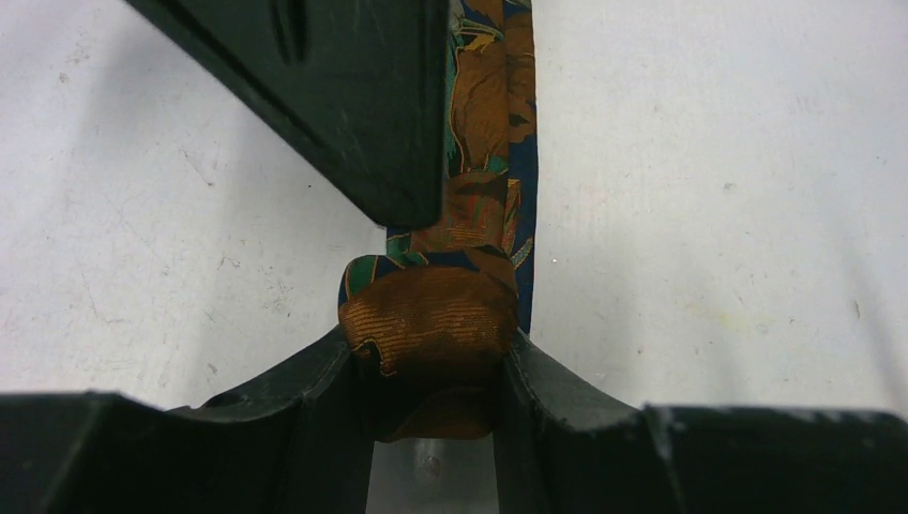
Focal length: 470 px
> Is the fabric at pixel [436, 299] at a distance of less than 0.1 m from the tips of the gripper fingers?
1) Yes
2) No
1
